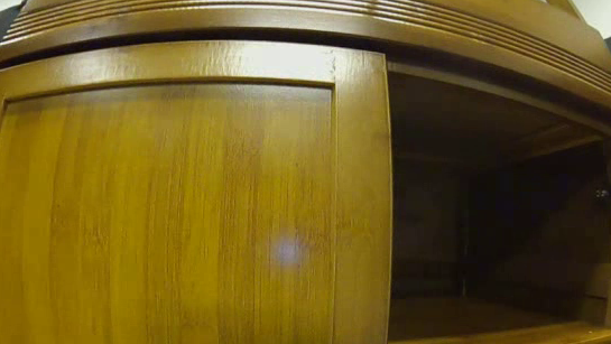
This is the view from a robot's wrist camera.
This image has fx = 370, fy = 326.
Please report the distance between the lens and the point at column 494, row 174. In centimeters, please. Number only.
48.0

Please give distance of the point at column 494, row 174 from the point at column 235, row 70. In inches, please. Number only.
17.1

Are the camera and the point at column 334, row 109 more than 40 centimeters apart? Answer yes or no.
no

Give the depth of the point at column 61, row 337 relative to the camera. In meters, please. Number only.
0.140

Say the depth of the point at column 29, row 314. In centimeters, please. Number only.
13.9

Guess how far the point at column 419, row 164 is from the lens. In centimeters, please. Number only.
54.2

